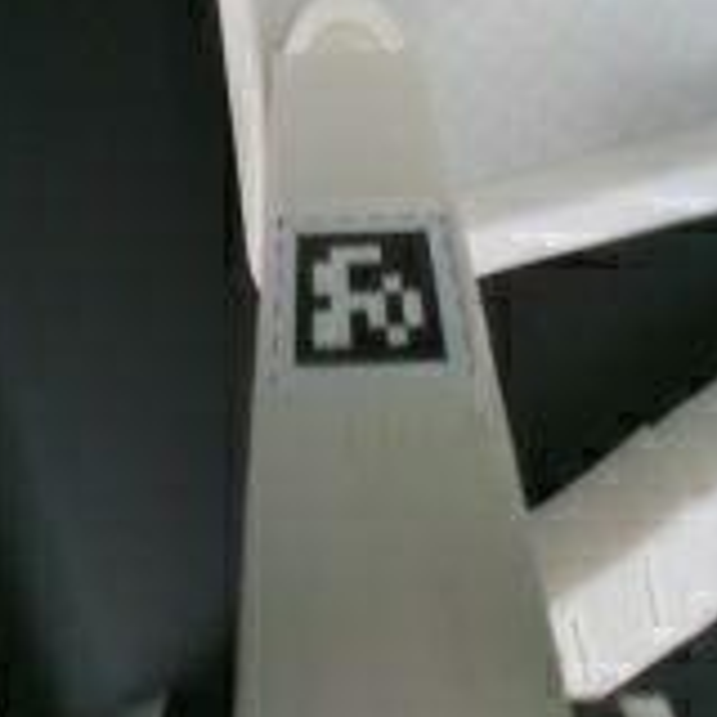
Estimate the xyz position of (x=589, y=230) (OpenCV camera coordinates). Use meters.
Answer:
(0.059, -0.018, 0.184)

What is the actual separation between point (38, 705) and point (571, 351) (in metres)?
0.175

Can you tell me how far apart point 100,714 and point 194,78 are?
0.117 meters

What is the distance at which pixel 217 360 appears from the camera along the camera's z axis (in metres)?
0.204

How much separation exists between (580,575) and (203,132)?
122mm

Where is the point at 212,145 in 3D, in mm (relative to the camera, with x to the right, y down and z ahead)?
(-40, -33, 193)

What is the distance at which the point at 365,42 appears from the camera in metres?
0.185

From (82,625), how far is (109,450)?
0.034 metres

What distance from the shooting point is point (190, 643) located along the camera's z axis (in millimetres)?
219

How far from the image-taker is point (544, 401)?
211mm

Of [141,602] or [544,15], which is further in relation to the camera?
[141,602]

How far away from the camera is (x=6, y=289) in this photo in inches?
7.73

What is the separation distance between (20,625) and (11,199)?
0.075 m

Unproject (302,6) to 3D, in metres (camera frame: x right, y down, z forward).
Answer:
(-0.015, -0.051, 0.184)

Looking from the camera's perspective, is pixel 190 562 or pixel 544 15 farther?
pixel 190 562

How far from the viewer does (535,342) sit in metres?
0.208

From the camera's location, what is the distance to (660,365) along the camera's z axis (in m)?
0.211

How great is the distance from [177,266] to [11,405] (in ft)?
0.178

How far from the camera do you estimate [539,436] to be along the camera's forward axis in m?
0.213

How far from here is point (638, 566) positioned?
0.187 metres

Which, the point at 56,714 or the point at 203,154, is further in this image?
the point at 56,714
